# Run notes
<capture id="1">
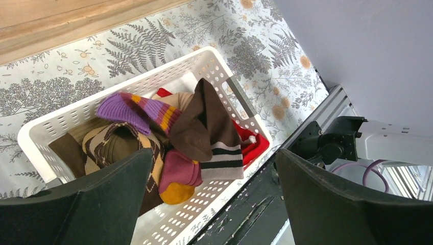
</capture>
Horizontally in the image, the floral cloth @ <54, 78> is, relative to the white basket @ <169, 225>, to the left.
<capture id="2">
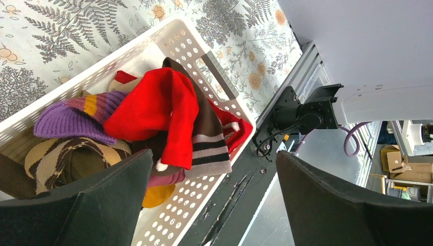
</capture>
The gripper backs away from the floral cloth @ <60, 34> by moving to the right.
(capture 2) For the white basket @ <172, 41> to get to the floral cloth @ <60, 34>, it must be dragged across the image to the left.
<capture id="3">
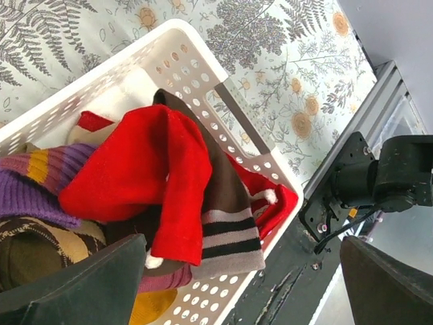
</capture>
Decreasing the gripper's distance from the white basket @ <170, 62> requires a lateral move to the left.
